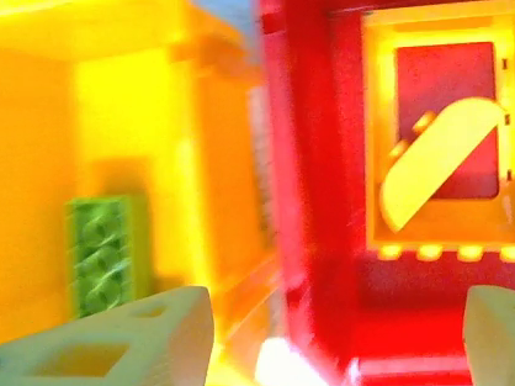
quick depth q: does the red bin at (292,138) need to go farther from the cam or closer to the cam to get to the green brick at (105,250)?
=> farther
which way does the green brick at (105,250) need to move to get to the yellow bin at (9,138)? left or right?
=> left
With the yellow bin at (9,138) as reference, answer right or left: where is the red bin at (292,138) in the image?
=> right
In the image, to move the red bin at (292,138) to the green brick at (105,250), is the direction down or up?
=> down
To drag the green brick at (105,250) across to the yellow bin at (9,138), does it go up or down in the image?
=> up
